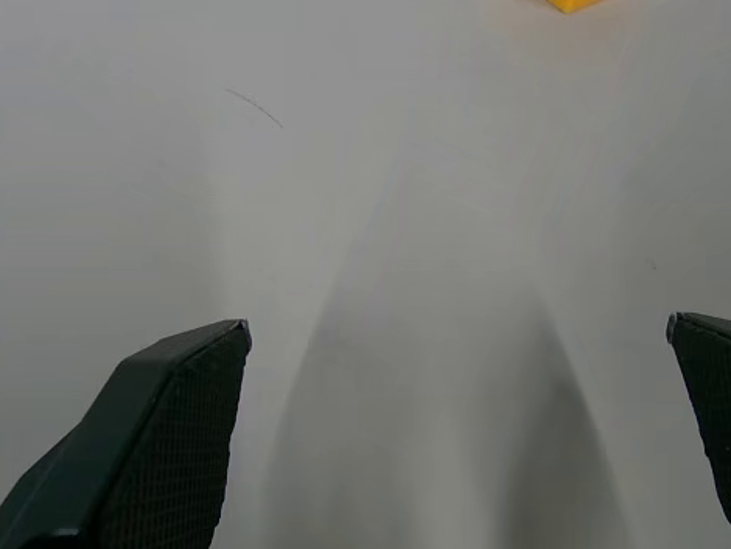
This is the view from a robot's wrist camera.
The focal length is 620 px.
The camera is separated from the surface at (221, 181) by 6.5 inches.
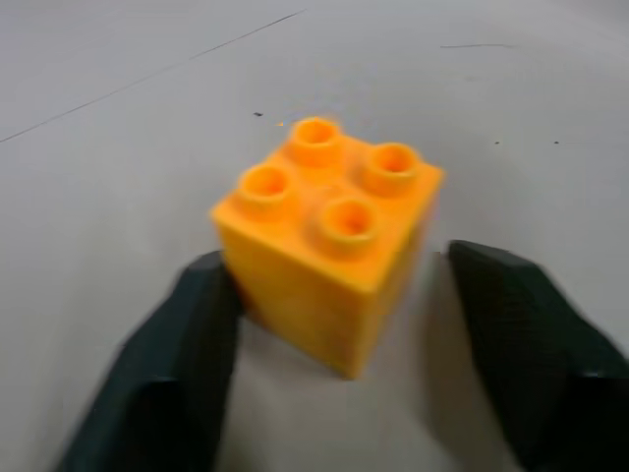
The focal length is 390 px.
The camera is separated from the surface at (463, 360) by 3.4 inches.
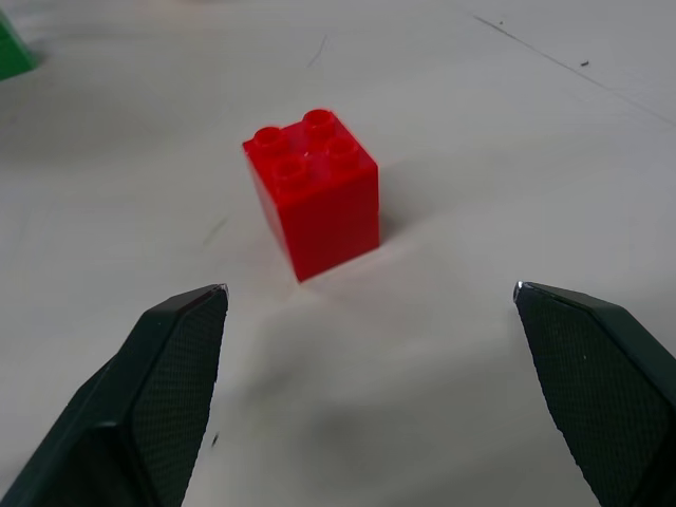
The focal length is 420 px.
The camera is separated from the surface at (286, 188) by 4.6 inches.
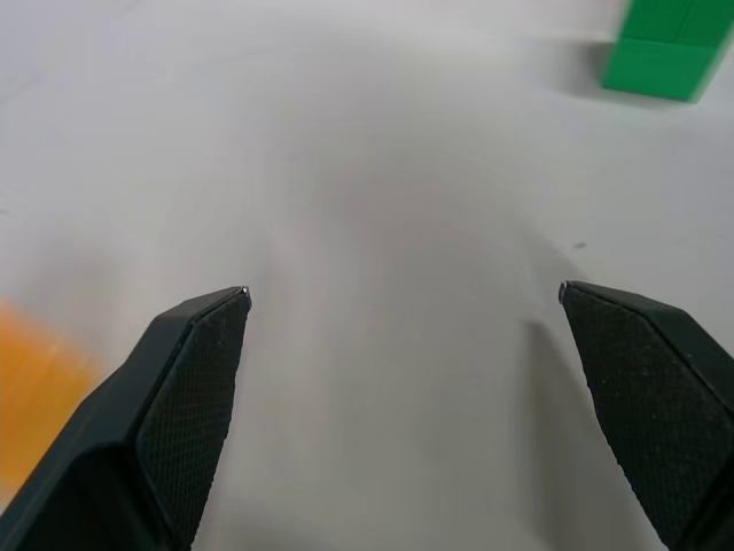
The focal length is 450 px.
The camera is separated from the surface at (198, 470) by 2.8 inches.
